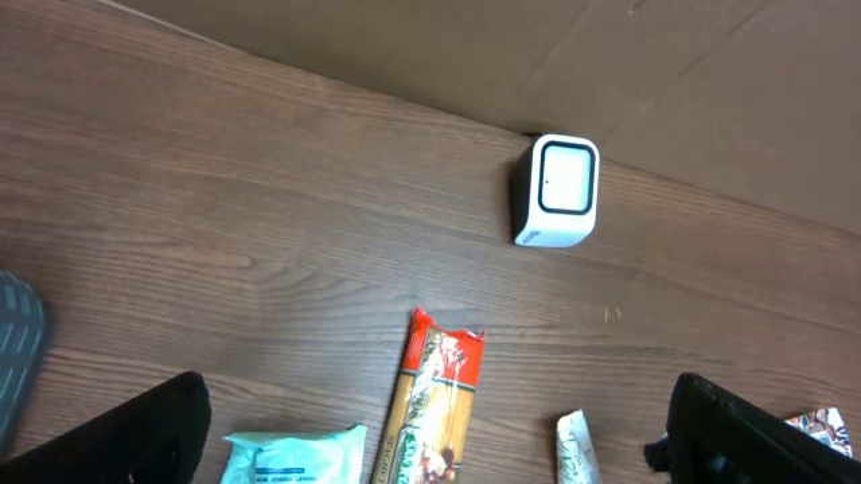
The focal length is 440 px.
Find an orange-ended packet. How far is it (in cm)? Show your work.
Position in the image: (420, 457)
Edges: (394, 395), (470, 413)
Apparent size = sqrt((470 - 394)**2 + (413 - 395)**2) = 78 px
Physical size ~ 8.2 cm
Distance from the camera = focal length * physical size / apparent size = 440 * 8.2 / 78 = 46.3 cm
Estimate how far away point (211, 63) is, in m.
0.53
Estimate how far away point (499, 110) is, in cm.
58.0
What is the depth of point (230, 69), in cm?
53.6
